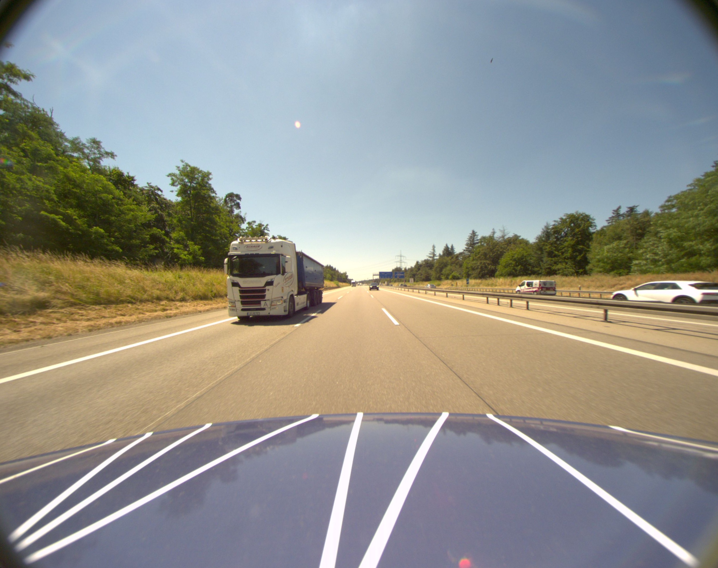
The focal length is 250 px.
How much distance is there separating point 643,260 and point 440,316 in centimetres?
5189

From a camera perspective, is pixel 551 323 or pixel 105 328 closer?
pixel 551 323

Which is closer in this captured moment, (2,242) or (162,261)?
(2,242)

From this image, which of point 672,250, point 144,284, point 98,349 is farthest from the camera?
point 672,250

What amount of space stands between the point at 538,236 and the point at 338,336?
88162 millimetres

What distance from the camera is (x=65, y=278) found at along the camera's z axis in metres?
11.5

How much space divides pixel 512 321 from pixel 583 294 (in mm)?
31254

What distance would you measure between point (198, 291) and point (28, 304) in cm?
982

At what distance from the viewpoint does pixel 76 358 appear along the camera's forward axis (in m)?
6.45

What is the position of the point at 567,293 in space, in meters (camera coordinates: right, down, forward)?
(21.00, 0.63, 25.59)

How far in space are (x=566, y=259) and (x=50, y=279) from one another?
80811 millimetres

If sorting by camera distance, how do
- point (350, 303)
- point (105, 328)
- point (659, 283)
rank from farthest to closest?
point (659, 283), point (350, 303), point (105, 328)

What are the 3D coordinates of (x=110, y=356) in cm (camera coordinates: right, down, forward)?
(-663, 185, 668)

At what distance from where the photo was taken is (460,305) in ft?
55.3

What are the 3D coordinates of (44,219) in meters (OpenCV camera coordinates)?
(-21.51, -4.57, 17.18)

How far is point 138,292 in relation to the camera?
14.3 metres

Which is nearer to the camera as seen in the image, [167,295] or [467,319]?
[467,319]

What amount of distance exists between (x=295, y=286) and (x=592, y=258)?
6706 cm

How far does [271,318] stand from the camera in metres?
12.8

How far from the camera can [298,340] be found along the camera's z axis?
7.56 m

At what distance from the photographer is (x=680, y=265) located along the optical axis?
3066 centimetres

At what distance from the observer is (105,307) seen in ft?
39.2

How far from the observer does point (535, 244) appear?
75678 millimetres
